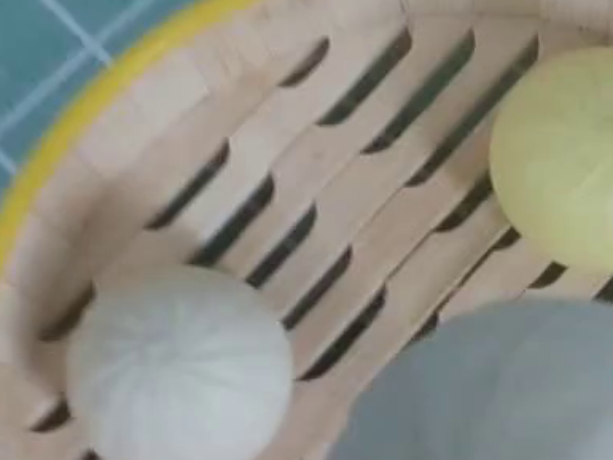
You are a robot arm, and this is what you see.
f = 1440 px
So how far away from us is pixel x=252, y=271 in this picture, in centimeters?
Measured from the camera, pixel x=252, y=271 is 37.4 centimeters away.

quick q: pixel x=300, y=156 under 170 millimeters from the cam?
no

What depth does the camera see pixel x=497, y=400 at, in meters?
Pixel x=497, y=400 has a depth from the camera of 0.116 meters.

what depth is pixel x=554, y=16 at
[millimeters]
Along the camera's viewing axis, pixel x=554, y=16 is 361 millimeters out.

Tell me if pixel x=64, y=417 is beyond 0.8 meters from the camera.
no

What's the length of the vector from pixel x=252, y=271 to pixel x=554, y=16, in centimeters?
A straight line from pixel x=252, y=271 to pixel x=554, y=16 would be 10.0 centimeters long.

